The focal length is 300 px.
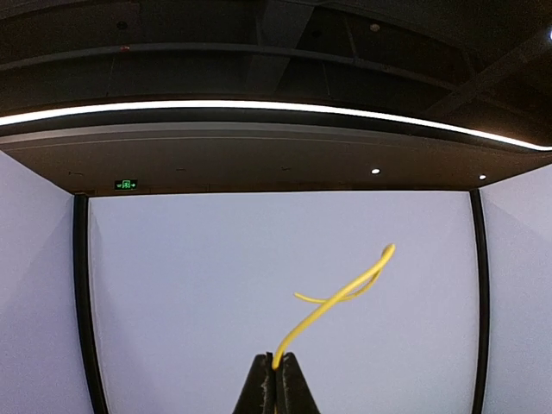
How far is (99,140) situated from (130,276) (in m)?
2.362

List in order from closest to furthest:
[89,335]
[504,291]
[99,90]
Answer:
[89,335] → [504,291] → [99,90]

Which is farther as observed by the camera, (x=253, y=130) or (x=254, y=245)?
(x=253, y=130)

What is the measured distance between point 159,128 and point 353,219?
2.210m

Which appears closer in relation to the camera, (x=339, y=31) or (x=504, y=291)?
(x=504, y=291)

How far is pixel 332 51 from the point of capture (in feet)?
6.775

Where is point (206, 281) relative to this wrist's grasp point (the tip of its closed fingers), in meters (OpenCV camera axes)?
(-0.146, 0.115, 0.567)

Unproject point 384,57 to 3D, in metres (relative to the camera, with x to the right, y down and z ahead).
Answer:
(0.955, -1.247, 2.106)

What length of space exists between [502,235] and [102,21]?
276.5cm

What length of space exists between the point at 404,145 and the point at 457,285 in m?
2.459

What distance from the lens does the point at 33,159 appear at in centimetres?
241.1

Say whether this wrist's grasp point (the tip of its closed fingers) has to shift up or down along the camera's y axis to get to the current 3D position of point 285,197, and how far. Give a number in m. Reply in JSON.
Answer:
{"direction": "up", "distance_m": 0.080}

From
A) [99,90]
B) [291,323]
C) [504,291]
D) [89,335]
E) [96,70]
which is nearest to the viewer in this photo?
[89,335]

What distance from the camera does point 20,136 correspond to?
83.64 inches

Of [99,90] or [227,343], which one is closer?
[227,343]

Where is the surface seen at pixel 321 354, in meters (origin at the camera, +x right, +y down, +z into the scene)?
(0.134, 0.372, 0.685)

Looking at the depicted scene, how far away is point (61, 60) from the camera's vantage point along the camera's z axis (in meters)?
1.774

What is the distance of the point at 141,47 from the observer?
1892 mm

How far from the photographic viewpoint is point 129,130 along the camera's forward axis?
7.896 feet

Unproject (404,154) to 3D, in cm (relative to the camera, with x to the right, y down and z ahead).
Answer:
(153.1, -60.0, 305.7)

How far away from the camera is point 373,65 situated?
6.908 feet

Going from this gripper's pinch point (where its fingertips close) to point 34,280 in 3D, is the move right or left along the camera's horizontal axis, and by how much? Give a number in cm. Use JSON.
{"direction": "left", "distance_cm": 41.2}

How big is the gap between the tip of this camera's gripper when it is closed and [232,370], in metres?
0.642

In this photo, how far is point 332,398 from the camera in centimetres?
66.8

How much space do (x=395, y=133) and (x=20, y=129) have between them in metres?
3.864

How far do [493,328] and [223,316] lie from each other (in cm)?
92.2

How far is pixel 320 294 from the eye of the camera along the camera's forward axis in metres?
0.713
